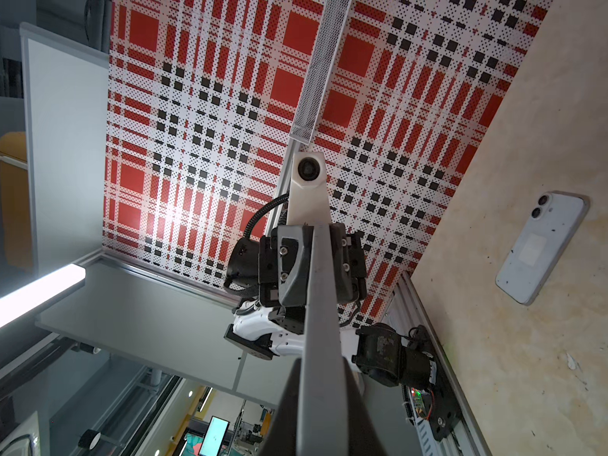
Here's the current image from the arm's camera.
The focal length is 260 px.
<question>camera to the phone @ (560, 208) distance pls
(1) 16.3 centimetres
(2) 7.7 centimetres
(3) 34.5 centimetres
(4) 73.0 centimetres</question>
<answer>3</answer>
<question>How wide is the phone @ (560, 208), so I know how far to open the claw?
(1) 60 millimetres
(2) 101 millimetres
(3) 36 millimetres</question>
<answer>1</answer>
